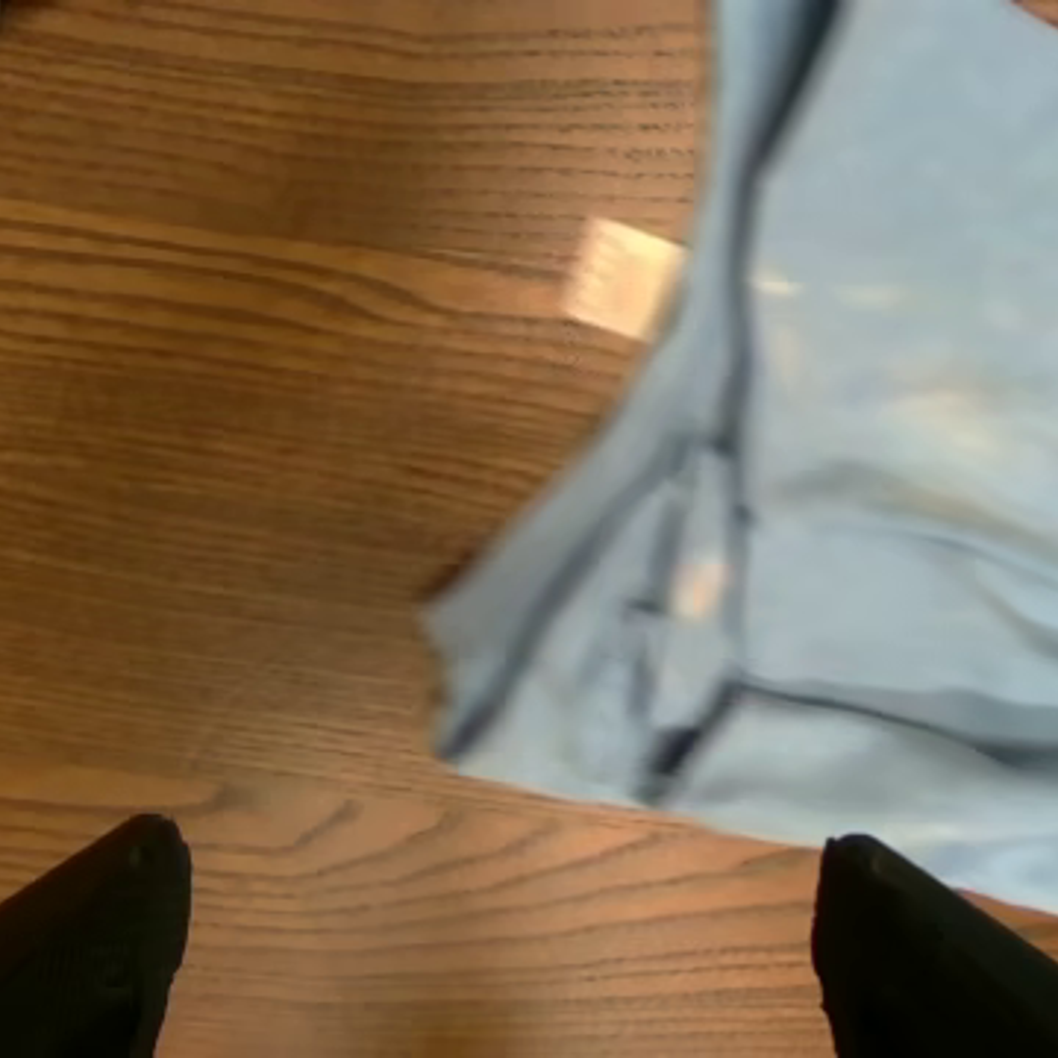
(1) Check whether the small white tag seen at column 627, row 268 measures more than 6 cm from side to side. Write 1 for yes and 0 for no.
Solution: 0
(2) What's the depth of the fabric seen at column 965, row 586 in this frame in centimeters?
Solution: About 27.3 cm
